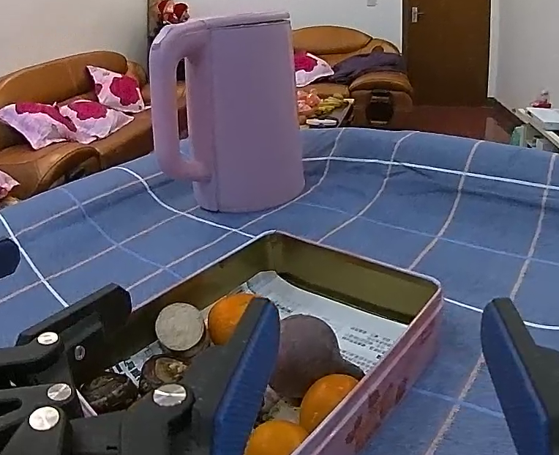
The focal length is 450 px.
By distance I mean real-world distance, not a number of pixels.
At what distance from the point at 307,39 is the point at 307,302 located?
3811 millimetres

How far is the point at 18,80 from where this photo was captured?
2304 mm

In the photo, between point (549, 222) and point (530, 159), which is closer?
point (549, 222)

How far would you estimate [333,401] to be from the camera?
0.211 metres

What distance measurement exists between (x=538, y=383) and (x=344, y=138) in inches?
19.96

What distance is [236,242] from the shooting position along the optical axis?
1.418ft

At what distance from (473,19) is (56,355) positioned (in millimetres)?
4513

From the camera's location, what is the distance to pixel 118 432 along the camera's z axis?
0.076m

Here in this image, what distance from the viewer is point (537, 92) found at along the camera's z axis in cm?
280.0

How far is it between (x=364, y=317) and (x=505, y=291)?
11.5 centimetres

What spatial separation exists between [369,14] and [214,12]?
61.34 inches

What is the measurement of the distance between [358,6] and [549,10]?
6.324 ft

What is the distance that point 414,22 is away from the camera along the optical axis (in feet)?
12.563

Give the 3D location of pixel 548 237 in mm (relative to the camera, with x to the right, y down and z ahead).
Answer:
(245, 13, 361)

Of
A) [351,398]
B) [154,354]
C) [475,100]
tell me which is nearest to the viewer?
[351,398]

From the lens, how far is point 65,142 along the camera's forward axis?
2.116 m

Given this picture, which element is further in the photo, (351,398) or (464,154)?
(464,154)

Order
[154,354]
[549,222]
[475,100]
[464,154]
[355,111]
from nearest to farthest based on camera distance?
1. [154,354]
2. [549,222]
3. [464,154]
4. [355,111]
5. [475,100]

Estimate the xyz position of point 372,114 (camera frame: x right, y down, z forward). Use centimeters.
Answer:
(68.4, -84.1, 323.1)

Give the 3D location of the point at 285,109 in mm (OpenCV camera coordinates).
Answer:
(5, -130, 489)

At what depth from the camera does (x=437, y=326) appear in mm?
261

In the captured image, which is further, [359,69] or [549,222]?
[359,69]

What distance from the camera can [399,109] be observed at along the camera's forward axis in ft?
10.446
